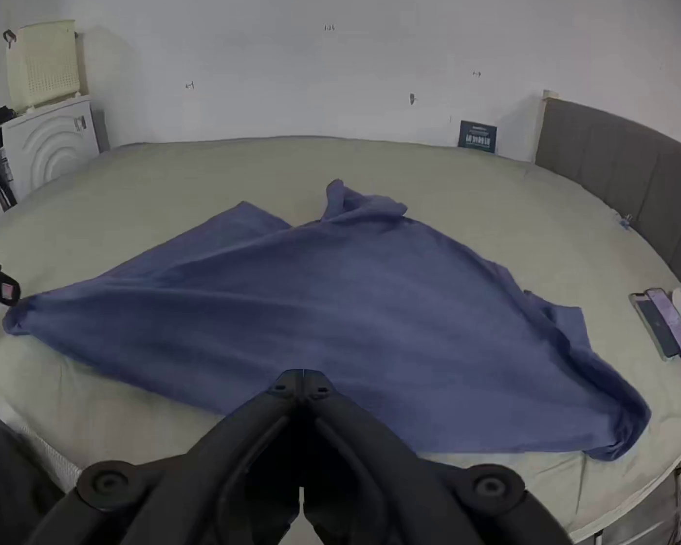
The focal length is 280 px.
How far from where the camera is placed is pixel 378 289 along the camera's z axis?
12.10 inches

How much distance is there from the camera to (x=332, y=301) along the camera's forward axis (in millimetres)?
289

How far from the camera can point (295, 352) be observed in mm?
240

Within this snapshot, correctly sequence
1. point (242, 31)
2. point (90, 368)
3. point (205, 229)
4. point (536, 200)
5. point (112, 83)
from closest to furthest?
point (90, 368), point (205, 229), point (536, 200), point (242, 31), point (112, 83)

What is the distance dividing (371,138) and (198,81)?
81.7 cm

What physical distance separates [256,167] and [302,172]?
133 millimetres

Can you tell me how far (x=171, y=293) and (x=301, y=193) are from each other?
1.096 ft

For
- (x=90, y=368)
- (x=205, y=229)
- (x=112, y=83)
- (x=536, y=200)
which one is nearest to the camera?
(x=90, y=368)

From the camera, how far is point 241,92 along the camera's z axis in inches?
37.50

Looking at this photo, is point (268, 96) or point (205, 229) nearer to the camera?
point (205, 229)

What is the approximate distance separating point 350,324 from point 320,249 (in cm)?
11.9

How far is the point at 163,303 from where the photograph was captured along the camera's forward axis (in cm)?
24.4

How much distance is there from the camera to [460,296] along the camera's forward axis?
308mm

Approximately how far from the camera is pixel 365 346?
252mm

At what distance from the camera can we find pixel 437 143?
1049 millimetres

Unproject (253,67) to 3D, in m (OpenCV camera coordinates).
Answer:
(-0.335, -0.842, 0.886)

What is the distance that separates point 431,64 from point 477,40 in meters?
0.246

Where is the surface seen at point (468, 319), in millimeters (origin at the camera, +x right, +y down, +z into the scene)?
(139, 52, 282)

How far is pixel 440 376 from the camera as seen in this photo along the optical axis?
232mm

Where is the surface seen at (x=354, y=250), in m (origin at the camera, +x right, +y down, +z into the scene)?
(0.018, -0.028, 0.355)

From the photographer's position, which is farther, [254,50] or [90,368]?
[254,50]

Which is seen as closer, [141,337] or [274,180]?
[141,337]

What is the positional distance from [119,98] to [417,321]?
5.510ft
